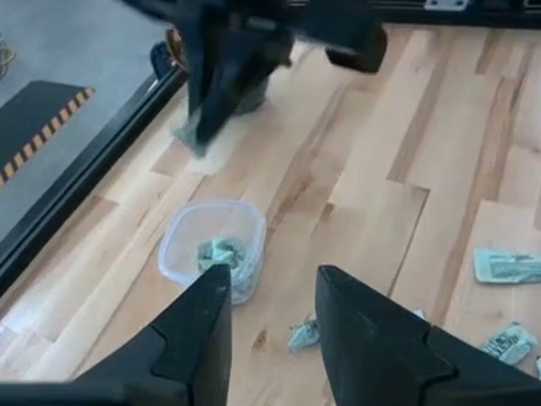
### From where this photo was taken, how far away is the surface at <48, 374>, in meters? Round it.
The camera is 0.40 meters from the surface at <48, 374>.

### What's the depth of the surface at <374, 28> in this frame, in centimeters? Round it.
Its depth is about 26 centimeters.

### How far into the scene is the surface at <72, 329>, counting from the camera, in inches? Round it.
17 inches or so.

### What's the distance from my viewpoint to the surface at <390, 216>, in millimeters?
Roughly 447 millimeters.

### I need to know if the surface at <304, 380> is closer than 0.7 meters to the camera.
yes

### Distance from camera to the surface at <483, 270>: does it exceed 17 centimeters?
yes

